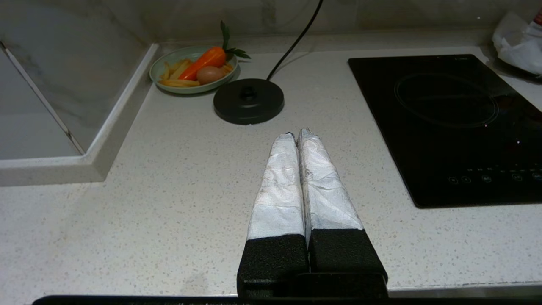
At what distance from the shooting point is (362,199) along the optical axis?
38.4 cm

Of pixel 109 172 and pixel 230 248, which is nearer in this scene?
pixel 230 248

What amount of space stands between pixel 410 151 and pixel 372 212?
13.9 centimetres

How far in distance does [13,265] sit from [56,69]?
0.250 meters

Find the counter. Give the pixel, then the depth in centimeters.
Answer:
(169, 191), 40.2 centimeters

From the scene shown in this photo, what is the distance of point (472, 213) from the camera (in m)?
0.365

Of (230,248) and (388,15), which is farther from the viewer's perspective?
(388,15)

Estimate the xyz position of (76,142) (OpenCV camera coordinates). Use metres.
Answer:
(-0.283, -0.020, 0.392)

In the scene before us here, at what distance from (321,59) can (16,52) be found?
22.00 inches

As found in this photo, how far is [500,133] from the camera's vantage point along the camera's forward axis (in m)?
0.462

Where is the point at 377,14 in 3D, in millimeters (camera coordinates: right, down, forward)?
(254, -346, 663)

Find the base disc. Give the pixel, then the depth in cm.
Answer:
(249,101), 52.6 cm

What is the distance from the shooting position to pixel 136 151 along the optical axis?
46.1 cm

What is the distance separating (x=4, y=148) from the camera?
1.258 feet

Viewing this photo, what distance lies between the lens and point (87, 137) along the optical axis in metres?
0.412

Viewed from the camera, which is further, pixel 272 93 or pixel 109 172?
pixel 272 93

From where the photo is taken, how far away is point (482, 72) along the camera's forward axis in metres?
0.602

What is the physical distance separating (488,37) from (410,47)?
0.194 metres

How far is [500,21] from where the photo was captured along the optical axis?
26.82 inches
